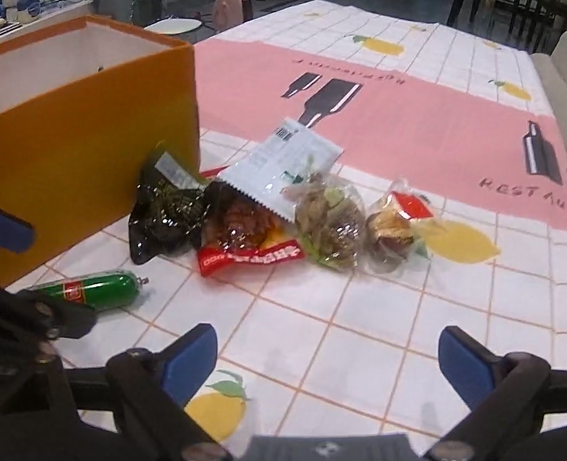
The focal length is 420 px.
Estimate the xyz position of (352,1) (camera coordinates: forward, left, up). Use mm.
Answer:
(2938, -503, 1796)

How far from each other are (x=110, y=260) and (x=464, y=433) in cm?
25.9

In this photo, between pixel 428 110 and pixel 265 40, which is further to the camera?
pixel 265 40

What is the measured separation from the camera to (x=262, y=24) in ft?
2.432

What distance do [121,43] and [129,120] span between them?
0.434ft

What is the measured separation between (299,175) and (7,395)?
0.267m

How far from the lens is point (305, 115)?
1.438 feet

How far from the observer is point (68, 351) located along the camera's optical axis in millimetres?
215

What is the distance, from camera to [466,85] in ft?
1.847

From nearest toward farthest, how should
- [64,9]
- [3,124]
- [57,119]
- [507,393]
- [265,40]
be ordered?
[507,393], [3,124], [57,119], [265,40], [64,9]

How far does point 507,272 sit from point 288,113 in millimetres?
279

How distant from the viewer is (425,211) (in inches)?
10.26

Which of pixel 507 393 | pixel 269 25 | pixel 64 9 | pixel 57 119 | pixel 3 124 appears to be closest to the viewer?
pixel 507 393

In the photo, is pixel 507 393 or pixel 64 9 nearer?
pixel 507 393

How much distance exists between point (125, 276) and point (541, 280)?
0.281 m

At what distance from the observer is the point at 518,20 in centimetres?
327.9

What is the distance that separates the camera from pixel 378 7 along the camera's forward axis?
9.488ft

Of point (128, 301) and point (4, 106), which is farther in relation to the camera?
point (4, 106)

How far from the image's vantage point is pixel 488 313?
0.245 meters

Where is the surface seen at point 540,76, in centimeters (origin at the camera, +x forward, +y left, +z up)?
(69.7, -51.1, 31.6)

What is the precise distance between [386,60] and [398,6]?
9.650 feet

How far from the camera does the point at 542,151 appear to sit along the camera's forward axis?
0.412 m

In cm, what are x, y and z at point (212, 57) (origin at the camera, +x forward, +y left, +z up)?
(58.0, 10.8, 25.2)
